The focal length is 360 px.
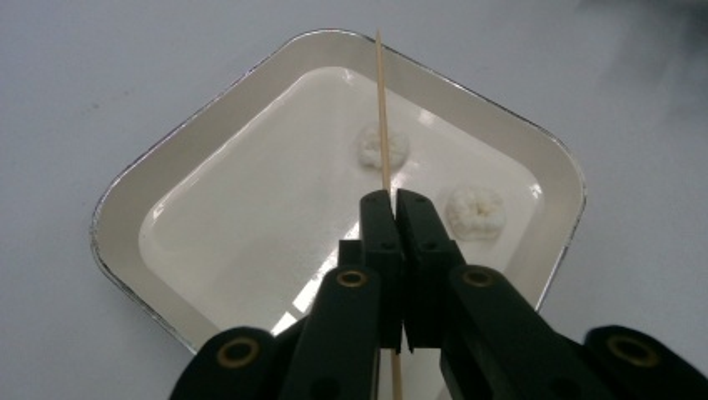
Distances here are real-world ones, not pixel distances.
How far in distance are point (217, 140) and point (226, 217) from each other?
37 mm

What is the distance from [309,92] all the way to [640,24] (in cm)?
22.2

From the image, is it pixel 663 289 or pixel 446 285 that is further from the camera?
pixel 663 289

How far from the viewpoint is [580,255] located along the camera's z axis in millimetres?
152

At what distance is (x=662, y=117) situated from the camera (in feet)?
0.636

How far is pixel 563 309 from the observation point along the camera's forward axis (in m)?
0.141

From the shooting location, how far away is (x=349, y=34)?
0.588 feet

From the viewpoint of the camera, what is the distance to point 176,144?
146 mm

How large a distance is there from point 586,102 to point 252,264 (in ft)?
0.629

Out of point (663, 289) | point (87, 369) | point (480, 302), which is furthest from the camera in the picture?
point (663, 289)

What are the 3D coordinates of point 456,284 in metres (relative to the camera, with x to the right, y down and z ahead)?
(0.019, 0.016, 0.068)

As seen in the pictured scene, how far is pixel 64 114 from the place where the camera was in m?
0.169

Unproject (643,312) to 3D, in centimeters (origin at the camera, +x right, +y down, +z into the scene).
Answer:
(11.5, 4.5, 14.2)

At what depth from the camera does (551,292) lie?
0.473ft

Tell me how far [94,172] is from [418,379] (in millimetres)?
156

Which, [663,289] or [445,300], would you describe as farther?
[663,289]

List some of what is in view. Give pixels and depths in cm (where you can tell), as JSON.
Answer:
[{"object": "small white dough-like lumps", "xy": [475, 210], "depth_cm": 14.6}, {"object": "thin wooden skewer", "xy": [381, 109]}, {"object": "shallow rounded-rectangular metal tray", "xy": [126, 210], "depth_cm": 13.6}]

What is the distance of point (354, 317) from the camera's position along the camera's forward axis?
0.060m
